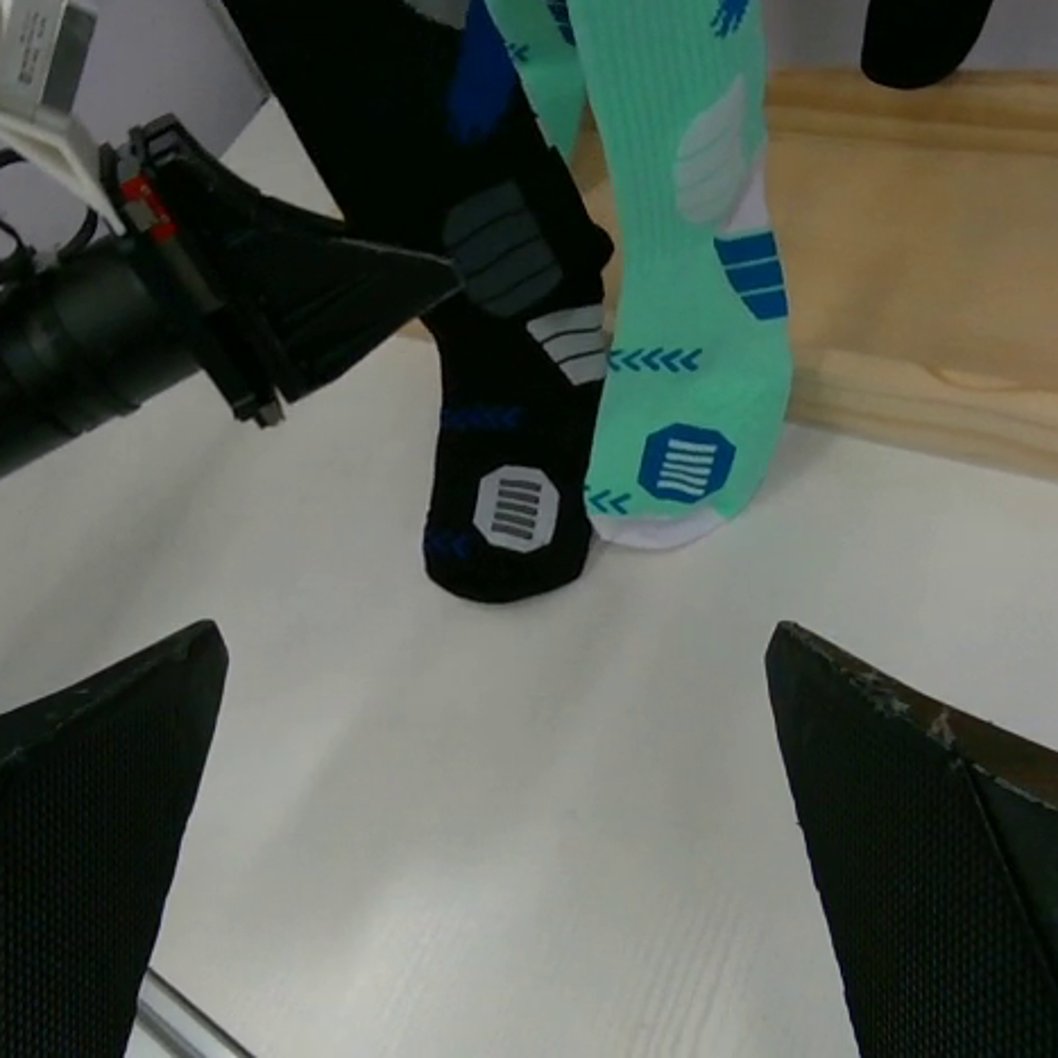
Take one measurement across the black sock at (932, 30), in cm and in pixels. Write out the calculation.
Real size ≈ 6.3 cm
Endpoints: (866, 30), (979, 30)
Apparent size = 979 - 866 = 113 px
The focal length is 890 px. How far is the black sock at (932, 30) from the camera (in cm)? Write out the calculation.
Distance from the camera = focal length · real size / apparent size = 890 · 6.3 / 113 = 49.6 cm
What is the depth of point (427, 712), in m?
0.484
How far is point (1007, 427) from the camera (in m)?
0.417
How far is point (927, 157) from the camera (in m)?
0.557
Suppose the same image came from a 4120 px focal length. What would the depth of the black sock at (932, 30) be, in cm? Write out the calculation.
Distance from the camera = focal length · real size / apparent size = 4120 · 6.3 / 113 = 229.7 cm
